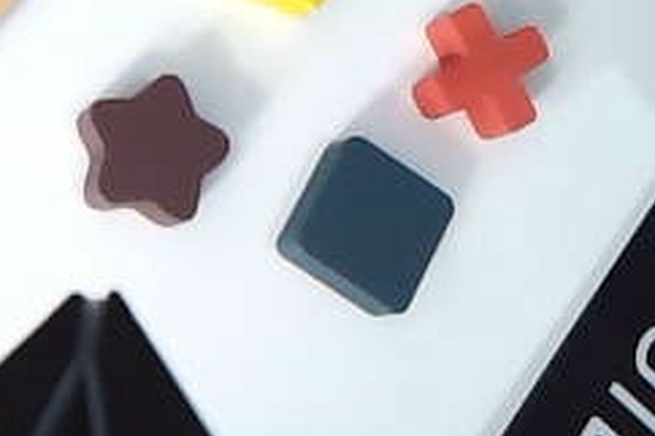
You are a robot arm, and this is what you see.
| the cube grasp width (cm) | 3 |
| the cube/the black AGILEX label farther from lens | black AGILEX label |
